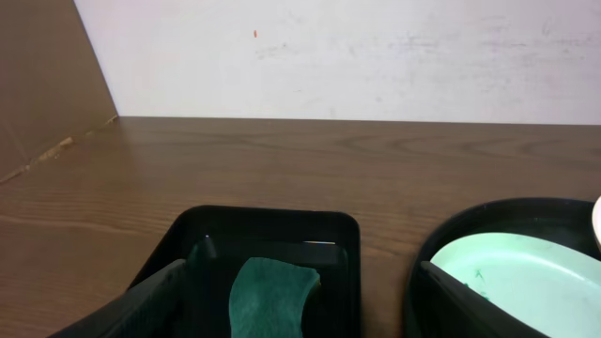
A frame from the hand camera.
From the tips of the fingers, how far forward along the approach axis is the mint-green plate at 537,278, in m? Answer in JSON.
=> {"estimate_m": 0.131}
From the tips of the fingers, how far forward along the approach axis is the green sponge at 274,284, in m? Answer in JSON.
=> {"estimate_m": 0.115}
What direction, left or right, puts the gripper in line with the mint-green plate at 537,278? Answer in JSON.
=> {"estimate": "right"}
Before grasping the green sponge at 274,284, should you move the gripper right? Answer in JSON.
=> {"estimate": false}
